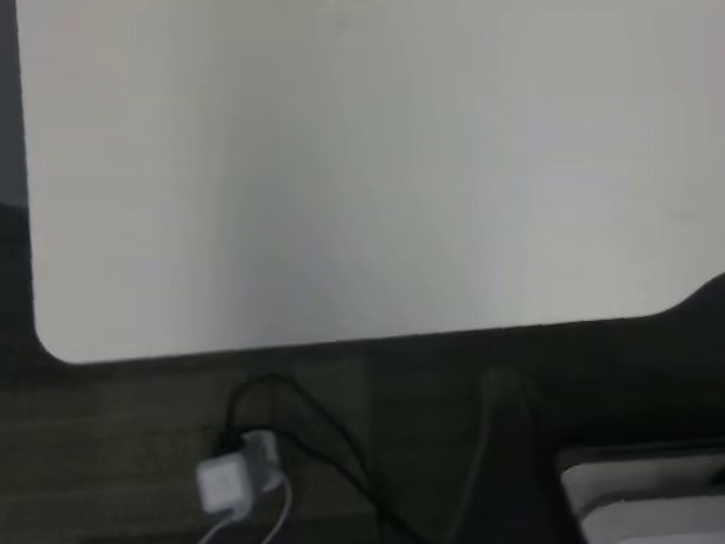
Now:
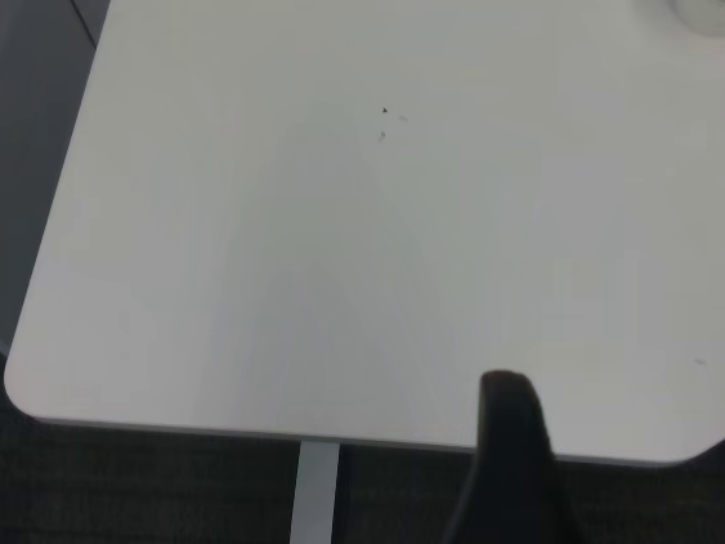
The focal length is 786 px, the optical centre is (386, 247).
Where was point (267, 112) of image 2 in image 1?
[210, 12]
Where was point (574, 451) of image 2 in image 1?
[560, 320]
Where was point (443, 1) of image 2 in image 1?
out of view
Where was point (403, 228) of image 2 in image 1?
[376, 125]
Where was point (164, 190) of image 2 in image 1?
[129, 123]
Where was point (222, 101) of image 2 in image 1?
[160, 7]
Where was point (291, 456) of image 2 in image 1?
hidden
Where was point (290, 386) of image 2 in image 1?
[298, 303]
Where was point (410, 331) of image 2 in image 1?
[399, 233]
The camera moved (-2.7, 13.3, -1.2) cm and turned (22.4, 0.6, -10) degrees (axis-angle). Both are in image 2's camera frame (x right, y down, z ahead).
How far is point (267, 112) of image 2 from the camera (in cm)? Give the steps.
In image 1: (210, 12)
Lens distortion: small
Without the rotation = (210, 12) rotated by (-22.4, -0.6, 10) degrees = (225, 298)
Parallax in y = 298 - 112 = 186 px
Pixels from centre = 298 - 247 = 51 px
Depth = (focal length * move down - pixels from centre * move ahead) / parallax = (786 * 13.3 - 51 * (-1.2)) / 186 = (10453.8 - (-61.2)) / 186 = 10515 / 186 = 56.5 cm
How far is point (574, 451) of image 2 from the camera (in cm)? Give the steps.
In image 1: (560, 320)
Lens distortion: small
Without the rotation = (560, 320) rotated by (-22.4, -0.6, 10) degrees = (527, 692)
Parallax in y = 692 - 451 = 241 px
Pixels from centre = 692 - 247 = 445 px
Depth = (focal length * move down - pixels from centre * move ahead) / parallax = (786 * 13.3 - 445 * (-1.2)) / 241 = (10453.8 - (-534)) / 241 = 10987.8 / 241 = 45.6 cm
